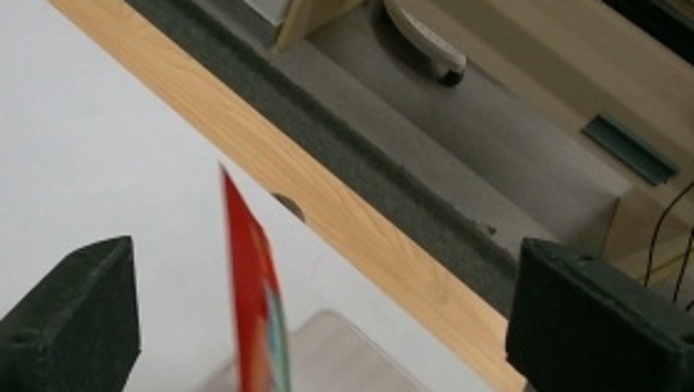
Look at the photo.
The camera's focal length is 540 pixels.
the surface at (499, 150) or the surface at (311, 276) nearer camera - the surface at (311, 276)
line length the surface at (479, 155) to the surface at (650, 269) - 0.56 m
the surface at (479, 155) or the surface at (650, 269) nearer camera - the surface at (650, 269)
